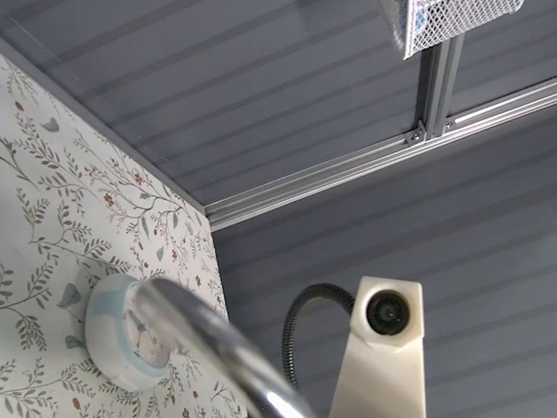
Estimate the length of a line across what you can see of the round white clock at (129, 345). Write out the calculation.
True size ≈ 10.7 cm
Endpoints: (96, 284), (152, 388)
Apparent size = √((152 - 96)² + (388 - 284)²) = 118 px
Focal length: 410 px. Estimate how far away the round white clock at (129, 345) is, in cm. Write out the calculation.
Distance = focal length · true size / apparent size = 410 · 10.7 / 118 = 37.2 cm
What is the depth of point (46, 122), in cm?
40.7
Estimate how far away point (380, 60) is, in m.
0.578
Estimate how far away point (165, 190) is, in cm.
63.1
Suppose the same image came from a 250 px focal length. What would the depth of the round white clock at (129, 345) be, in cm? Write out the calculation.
Distance = focal length · true size / apparent size = 250 · 10.7 / 118 = 22.7 cm
